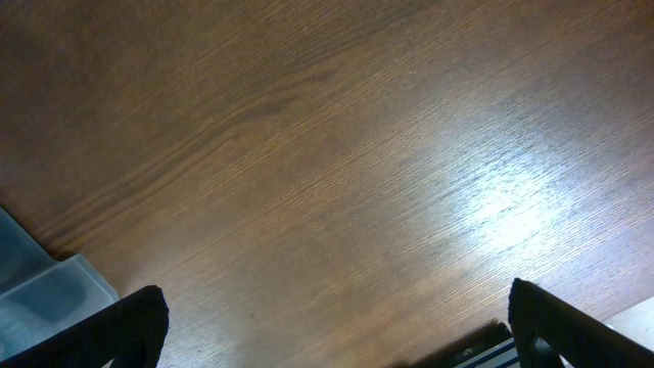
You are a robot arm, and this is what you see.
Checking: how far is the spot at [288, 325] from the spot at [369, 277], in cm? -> 10.1
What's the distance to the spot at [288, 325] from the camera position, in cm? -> 35.2
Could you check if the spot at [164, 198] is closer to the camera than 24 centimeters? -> no
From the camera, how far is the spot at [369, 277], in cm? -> 33.9
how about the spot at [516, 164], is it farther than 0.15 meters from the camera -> yes
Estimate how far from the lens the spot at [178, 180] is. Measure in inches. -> 12.0
